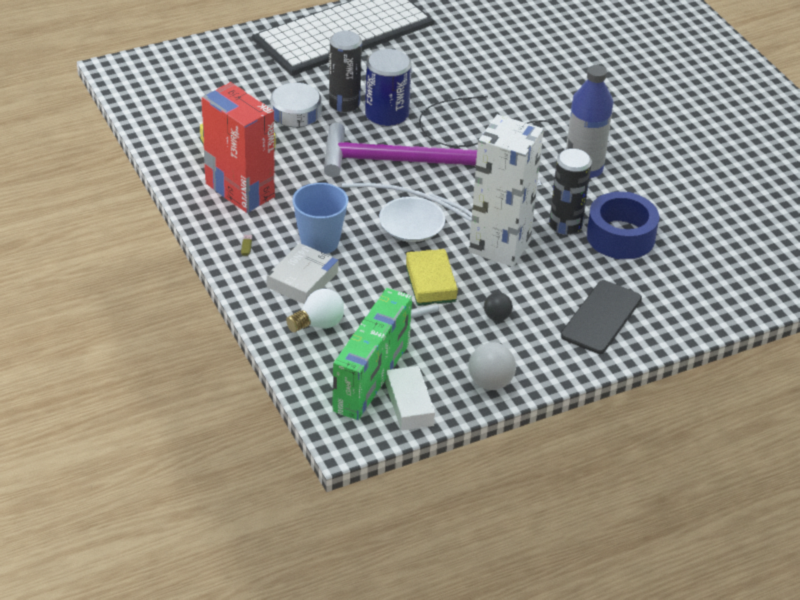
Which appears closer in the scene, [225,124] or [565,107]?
[225,124]

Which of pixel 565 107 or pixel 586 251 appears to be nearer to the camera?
pixel 586 251

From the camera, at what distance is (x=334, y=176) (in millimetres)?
2825

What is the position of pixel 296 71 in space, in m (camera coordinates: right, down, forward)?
(-0.177, -0.392, 3.022)

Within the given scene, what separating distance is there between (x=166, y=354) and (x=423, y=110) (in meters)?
0.83

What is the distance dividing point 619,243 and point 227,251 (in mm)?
596

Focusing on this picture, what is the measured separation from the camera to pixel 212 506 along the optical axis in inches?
125.67

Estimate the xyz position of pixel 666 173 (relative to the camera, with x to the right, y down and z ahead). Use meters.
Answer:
(0.433, -0.206, 2.866)

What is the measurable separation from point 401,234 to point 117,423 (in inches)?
34.63

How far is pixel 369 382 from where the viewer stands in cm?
242.4

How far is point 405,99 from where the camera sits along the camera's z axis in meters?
2.90

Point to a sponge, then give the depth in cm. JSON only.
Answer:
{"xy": [431, 277], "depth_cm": 261.6}

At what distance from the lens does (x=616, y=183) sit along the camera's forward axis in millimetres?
2842

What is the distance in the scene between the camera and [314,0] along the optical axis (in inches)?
174.25

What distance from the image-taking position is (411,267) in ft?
8.63

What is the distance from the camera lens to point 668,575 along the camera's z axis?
122.63 inches

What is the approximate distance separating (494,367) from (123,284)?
1377 mm

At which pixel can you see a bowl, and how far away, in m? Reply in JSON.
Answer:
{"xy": [412, 219], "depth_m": 2.750}

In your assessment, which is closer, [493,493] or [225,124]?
[225,124]
